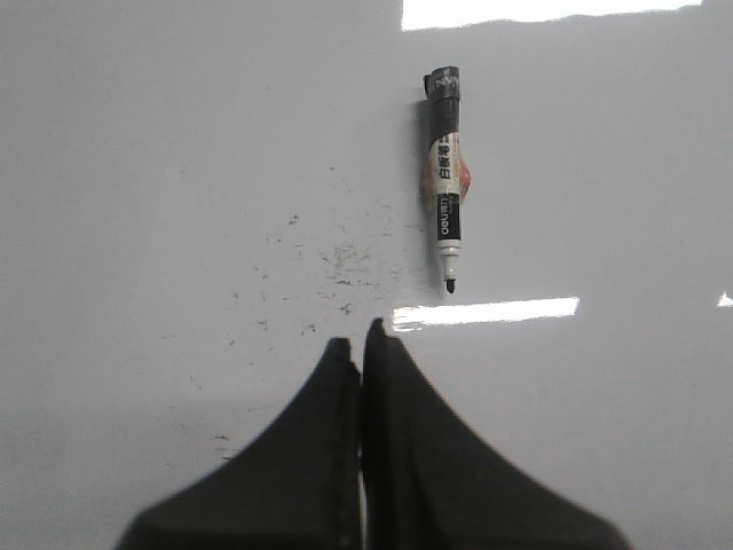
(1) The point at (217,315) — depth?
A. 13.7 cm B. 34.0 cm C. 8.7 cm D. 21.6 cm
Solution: B
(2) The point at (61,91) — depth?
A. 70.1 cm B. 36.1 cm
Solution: B
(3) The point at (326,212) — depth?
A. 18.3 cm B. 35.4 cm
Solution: B
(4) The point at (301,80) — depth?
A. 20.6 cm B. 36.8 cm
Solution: B
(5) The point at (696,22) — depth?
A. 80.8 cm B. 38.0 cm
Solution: B
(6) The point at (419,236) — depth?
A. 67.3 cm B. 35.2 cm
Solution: B
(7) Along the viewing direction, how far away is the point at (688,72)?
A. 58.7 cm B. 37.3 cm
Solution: B
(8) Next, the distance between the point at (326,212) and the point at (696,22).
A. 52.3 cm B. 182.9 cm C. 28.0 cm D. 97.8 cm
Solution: C
